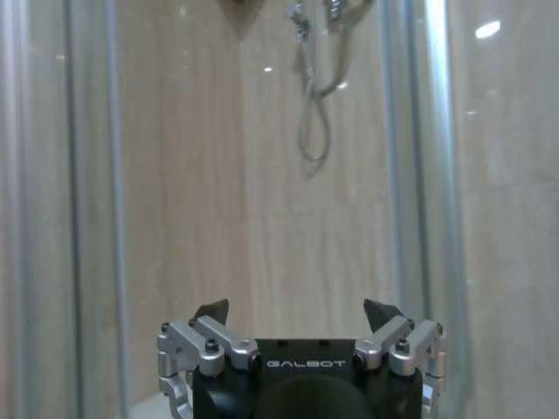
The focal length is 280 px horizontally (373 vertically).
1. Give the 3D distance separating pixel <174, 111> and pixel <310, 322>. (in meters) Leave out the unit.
0.837
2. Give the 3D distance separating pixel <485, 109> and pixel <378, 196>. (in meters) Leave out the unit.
0.365
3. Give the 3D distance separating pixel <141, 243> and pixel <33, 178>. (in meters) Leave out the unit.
0.320
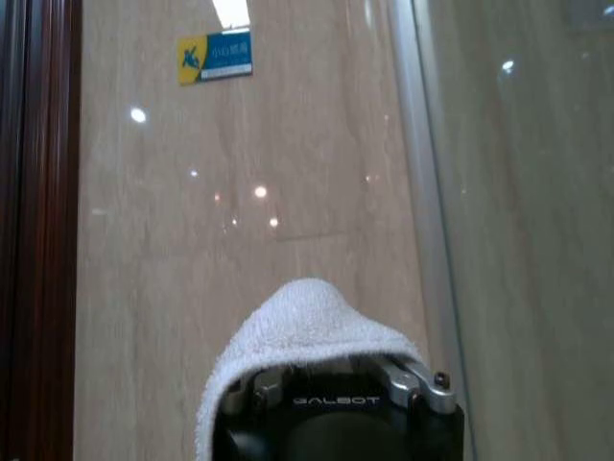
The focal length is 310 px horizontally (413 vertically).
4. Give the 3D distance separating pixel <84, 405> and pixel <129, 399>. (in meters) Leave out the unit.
0.064
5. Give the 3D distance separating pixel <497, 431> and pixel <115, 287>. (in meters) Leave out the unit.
0.559
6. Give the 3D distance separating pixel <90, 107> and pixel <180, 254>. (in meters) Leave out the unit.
0.245
